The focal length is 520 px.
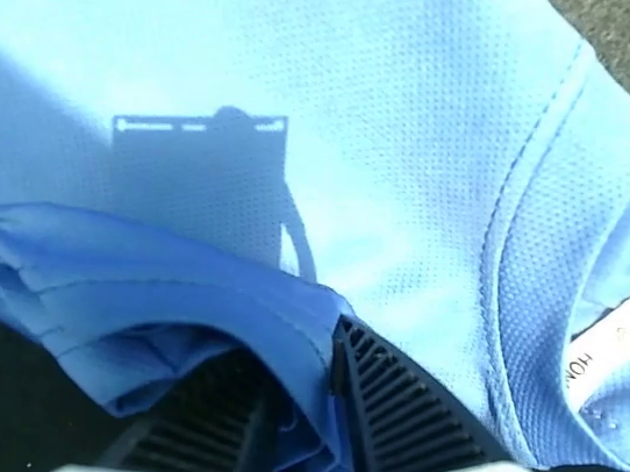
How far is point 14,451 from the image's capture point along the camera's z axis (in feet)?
0.531

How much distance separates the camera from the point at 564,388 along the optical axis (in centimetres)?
13.7

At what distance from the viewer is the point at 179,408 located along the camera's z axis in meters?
0.094

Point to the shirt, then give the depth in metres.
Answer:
(373, 144), 0.127 metres

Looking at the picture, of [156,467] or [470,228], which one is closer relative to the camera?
[156,467]

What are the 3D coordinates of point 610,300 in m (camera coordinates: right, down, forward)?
(0.078, 0.017, 0.135)

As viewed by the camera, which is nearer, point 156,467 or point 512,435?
point 156,467

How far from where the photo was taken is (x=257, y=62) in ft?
0.398

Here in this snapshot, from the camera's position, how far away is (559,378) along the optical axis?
13.6cm

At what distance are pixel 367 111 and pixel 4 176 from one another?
0.281 ft

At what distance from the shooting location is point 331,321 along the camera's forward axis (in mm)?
127

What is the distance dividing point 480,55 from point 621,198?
47 millimetres

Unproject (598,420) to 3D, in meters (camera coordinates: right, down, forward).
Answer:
(0.081, 0.053, 0.145)

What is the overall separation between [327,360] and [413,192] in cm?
4.6

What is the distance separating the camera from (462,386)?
0.142 meters

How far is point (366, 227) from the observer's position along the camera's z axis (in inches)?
5.22

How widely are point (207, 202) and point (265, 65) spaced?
35 mm
